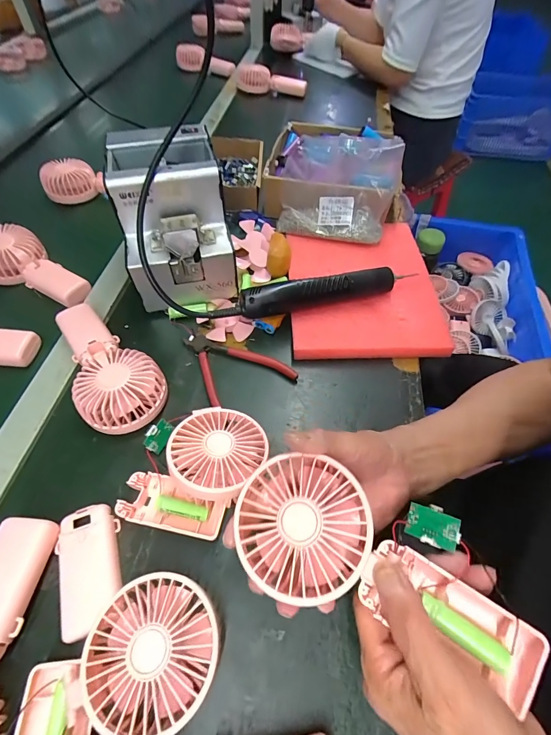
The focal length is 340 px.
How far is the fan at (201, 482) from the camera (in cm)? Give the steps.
Edges: (235, 410), (157, 528)
Actual span across the view ≈ 12.9 cm
Apparent span = √((235 - 157)² + (528 - 410)²) = 141 px
Distance = focal length · actual span / apparent span = 340 · 12.9 / 141 = 31.1 cm
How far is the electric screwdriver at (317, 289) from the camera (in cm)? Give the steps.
Edges: (239, 308), (417, 274)
Actual span across the view ≈ 23.0 cm
Apparent span = √((417 - 239)² + (308 - 274)²) = 181 px
Distance = focal length · actual span / apparent span = 340 · 23.0 / 181 = 43.2 cm
